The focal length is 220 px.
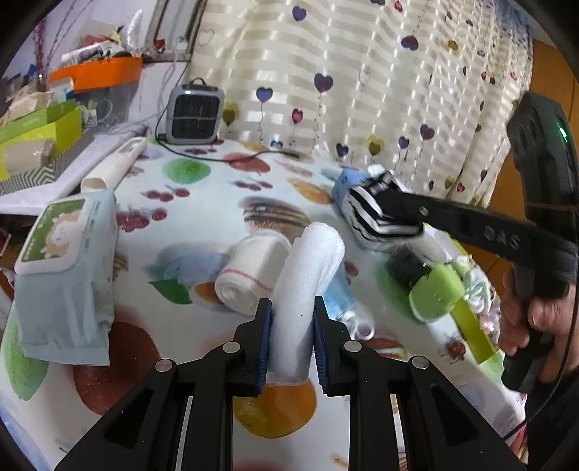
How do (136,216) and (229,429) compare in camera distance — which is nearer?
(229,429)

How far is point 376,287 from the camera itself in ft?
0.84

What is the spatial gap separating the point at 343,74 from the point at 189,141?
19.19 inches

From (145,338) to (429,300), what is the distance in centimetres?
28.5

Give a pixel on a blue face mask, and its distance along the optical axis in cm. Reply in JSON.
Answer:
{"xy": [340, 294], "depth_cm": 19.8}

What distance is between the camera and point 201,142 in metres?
0.42

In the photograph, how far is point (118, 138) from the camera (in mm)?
383

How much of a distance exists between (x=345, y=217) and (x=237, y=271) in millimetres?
234

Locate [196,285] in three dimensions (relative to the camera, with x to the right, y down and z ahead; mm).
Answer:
(-84, 36, 189)

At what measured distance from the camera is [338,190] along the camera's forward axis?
1.217 feet

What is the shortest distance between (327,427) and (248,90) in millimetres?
678

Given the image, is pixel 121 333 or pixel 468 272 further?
pixel 468 272

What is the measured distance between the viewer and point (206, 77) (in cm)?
41.5

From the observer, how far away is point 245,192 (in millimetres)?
326

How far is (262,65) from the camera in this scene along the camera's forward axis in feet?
1.47

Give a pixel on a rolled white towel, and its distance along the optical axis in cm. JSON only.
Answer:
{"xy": [308, 268], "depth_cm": 11.9}

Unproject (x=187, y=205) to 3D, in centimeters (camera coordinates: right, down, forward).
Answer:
(-13.2, -5.2, 26.5)

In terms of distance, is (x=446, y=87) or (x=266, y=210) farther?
(x=446, y=87)

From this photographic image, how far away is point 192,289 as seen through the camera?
184 mm
